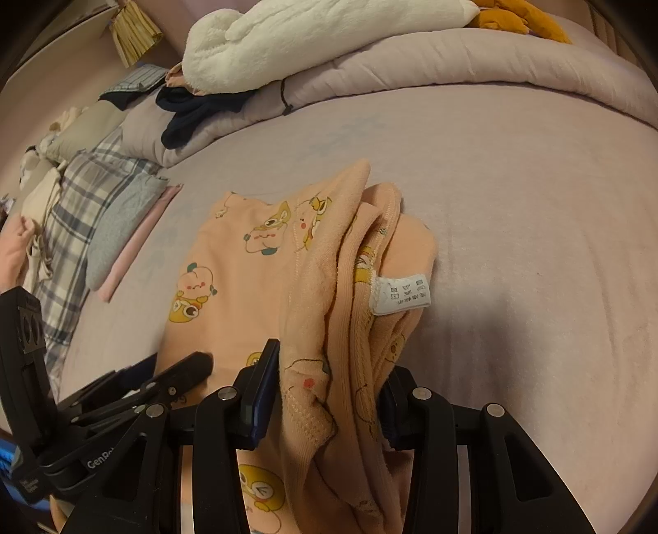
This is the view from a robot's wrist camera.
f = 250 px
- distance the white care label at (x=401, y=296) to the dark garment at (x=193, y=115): 544 mm
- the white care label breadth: 14 mm
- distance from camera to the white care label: 99 mm
